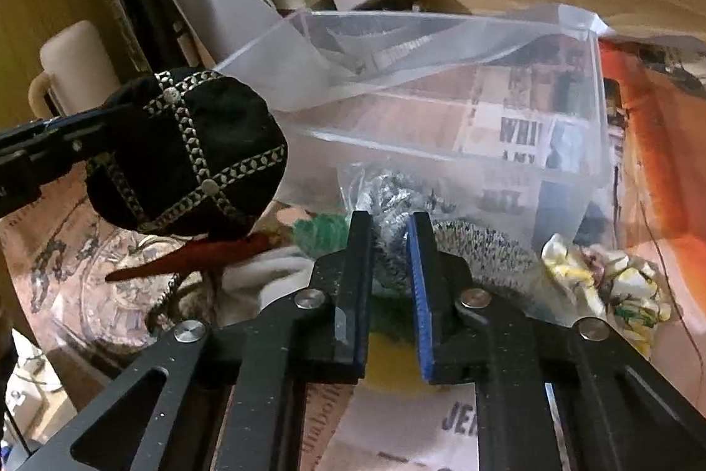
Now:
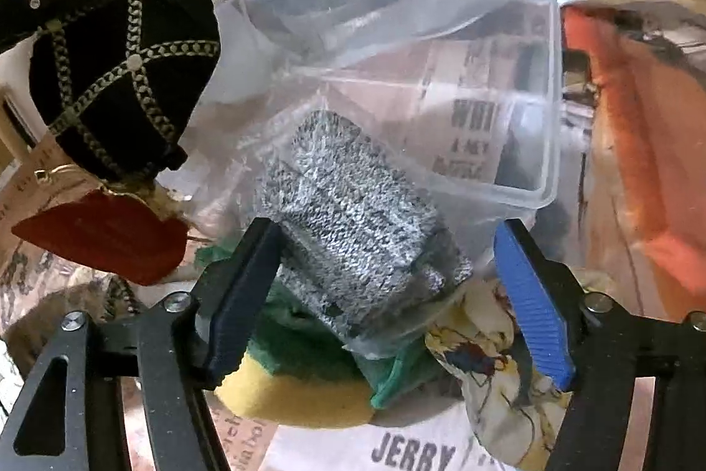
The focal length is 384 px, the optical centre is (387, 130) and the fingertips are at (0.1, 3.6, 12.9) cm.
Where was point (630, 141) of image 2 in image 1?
[656, 157]
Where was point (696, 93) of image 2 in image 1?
out of view
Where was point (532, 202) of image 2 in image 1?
[574, 206]
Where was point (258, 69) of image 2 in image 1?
[314, 82]
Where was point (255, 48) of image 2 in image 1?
[312, 63]
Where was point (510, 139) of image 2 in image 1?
[552, 153]
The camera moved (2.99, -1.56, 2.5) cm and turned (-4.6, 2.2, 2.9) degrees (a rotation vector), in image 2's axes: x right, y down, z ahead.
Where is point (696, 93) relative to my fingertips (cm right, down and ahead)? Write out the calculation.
In image 1: out of view, so can't triangulate
Estimated depth ≈ 22.9 cm
Right of the camera ≈ 24.3 cm
Down from the camera ≈ -2.9 cm
Offset = (right, down, depth) − fingertips = (24.3, -2.9, 22.9) − (0.1, 3.6, 12.9) = (24.2, -6.5, 10.0) cm
Between the fingers? no
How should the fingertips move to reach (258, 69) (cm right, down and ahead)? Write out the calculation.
In image 1: (314, 82)
Lens distortion: too large to triangulate
Estimated depth ≈ 33.3 cm
Right of the camera ≈ -11.8 cm
Down from the camera ≈ -5.5 cm
Offset = (right, down, depth) − fingertips = (-11.8, -5.5, 33.3) − (0.1, 3.6, 12.9) = (-11.9, -9.1, 20.4) cm
Between the fingers? no
